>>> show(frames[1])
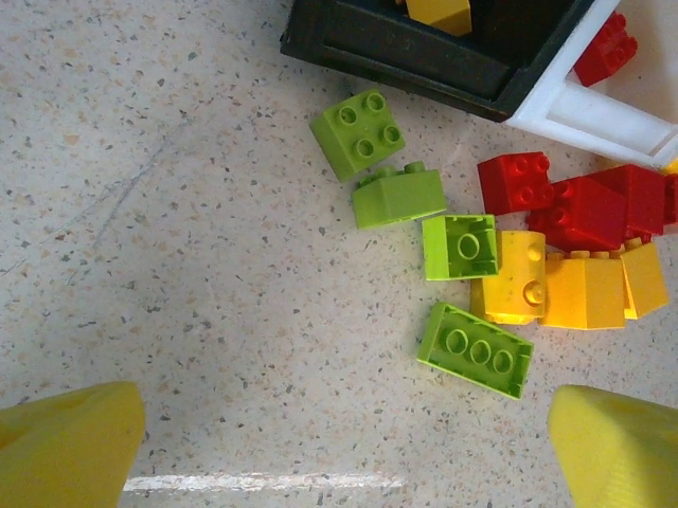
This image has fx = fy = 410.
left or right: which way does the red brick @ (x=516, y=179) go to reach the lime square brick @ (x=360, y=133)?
left
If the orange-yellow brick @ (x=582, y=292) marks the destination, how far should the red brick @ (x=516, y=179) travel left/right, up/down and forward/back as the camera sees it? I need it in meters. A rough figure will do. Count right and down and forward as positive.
0.04, 0.06, 0.00
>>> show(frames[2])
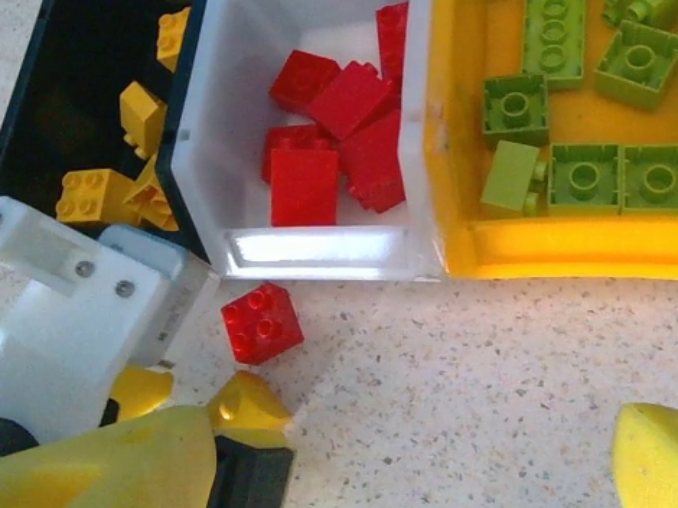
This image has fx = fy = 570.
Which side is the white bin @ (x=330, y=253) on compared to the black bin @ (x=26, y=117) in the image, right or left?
right
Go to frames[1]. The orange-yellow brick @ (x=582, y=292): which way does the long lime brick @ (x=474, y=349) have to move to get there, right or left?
right
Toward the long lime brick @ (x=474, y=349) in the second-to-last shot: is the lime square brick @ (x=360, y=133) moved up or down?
down
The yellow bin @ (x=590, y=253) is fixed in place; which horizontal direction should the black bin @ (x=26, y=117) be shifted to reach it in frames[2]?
right
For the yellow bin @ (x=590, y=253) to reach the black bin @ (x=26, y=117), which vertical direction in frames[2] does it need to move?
up
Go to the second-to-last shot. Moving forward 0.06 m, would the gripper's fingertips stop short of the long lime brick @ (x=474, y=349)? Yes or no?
yes
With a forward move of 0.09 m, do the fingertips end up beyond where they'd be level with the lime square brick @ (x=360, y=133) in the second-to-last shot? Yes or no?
no
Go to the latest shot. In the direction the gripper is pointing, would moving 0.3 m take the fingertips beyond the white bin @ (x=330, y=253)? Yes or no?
yes
